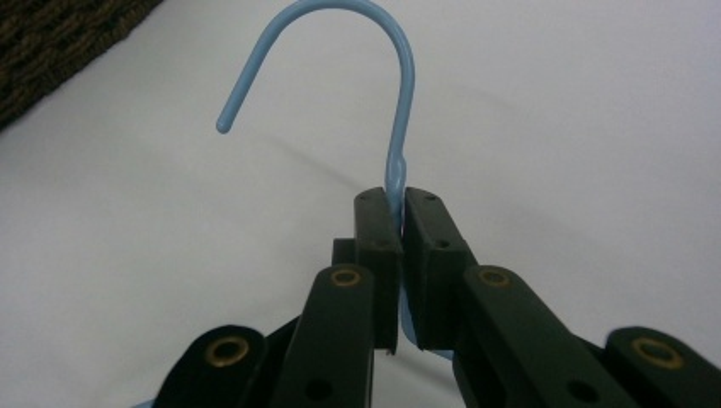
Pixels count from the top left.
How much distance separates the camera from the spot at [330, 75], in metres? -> Around 0.207 metres.
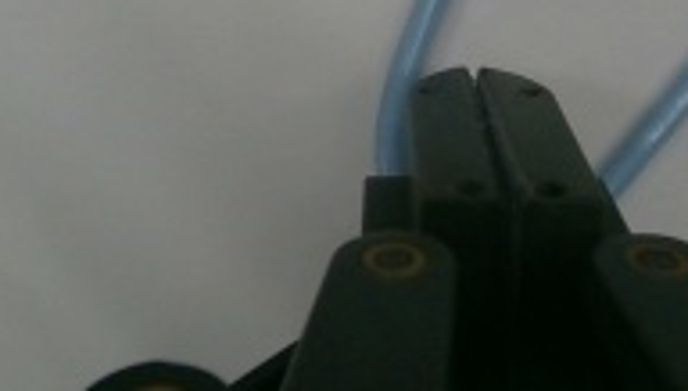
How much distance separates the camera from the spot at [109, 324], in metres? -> Around 0.126 metres.
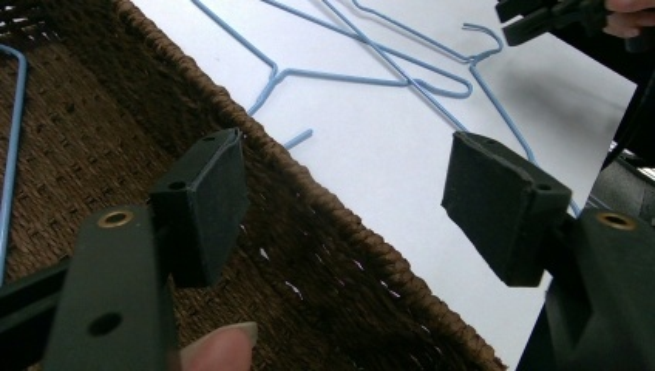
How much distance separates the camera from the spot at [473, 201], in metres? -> Around 0.101 metres.
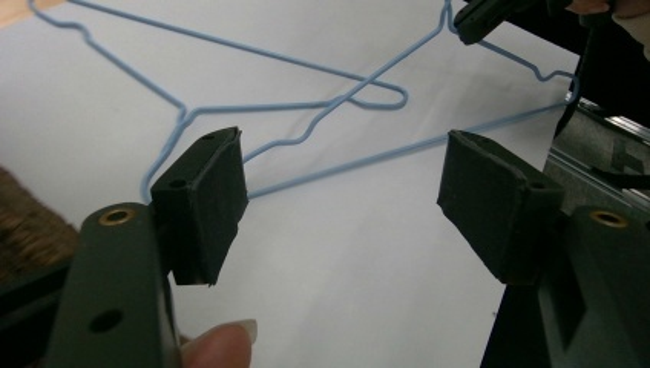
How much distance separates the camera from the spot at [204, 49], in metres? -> Around 0.339 metres.
